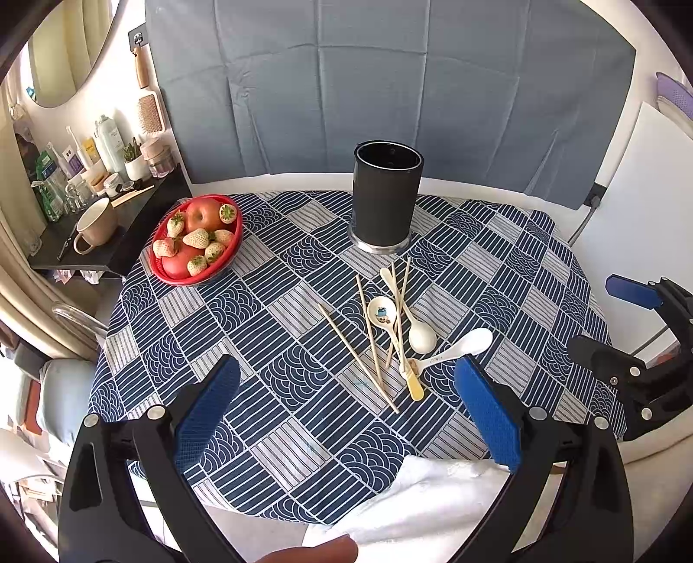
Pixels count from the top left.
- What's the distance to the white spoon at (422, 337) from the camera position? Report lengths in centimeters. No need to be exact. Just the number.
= 35
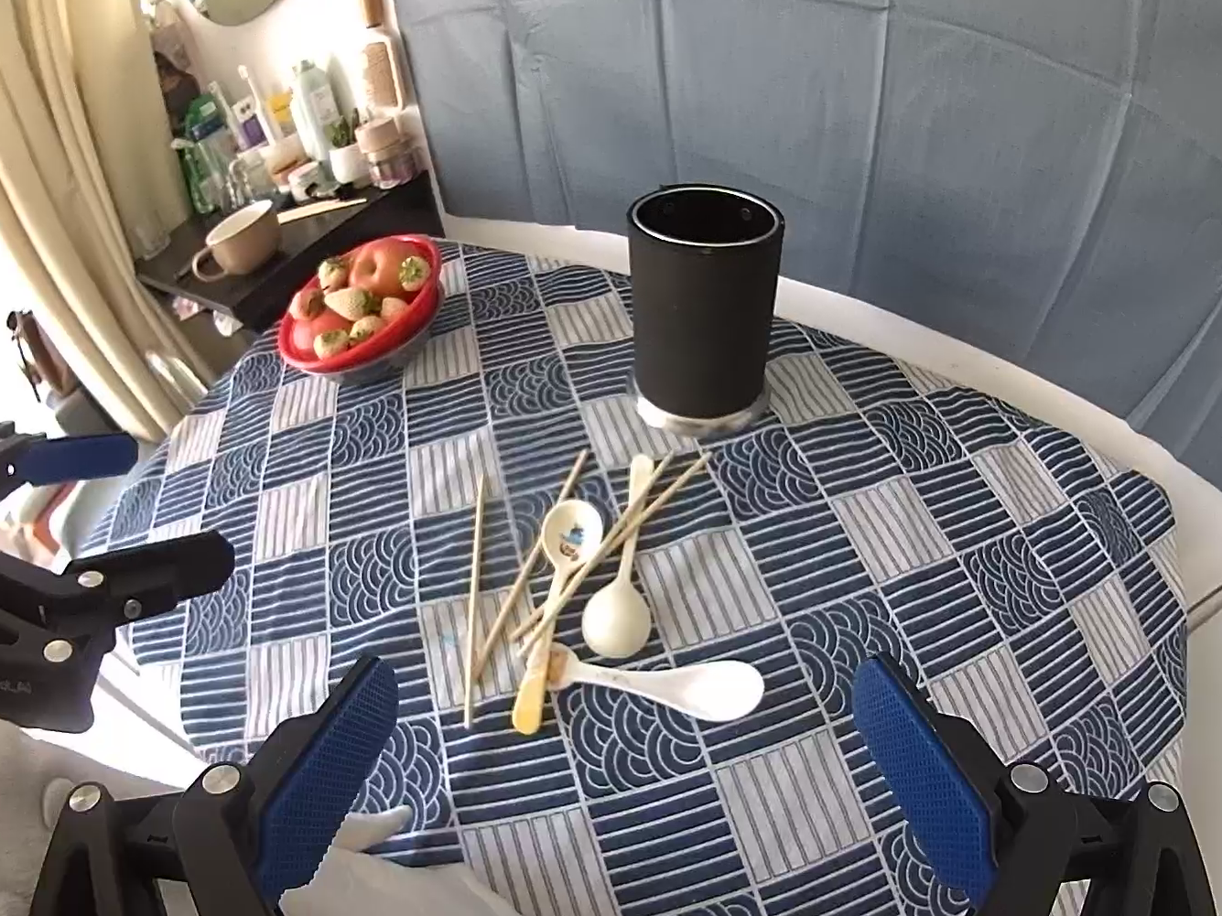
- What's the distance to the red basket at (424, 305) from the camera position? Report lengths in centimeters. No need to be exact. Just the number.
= 45
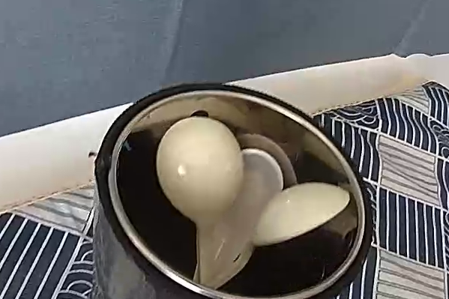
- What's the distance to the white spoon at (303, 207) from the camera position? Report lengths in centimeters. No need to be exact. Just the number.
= 18
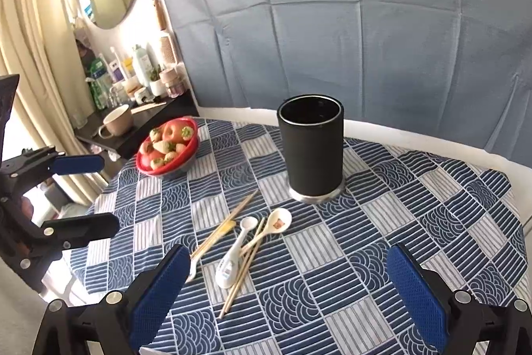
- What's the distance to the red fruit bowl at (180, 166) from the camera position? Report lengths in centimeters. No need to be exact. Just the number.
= 50
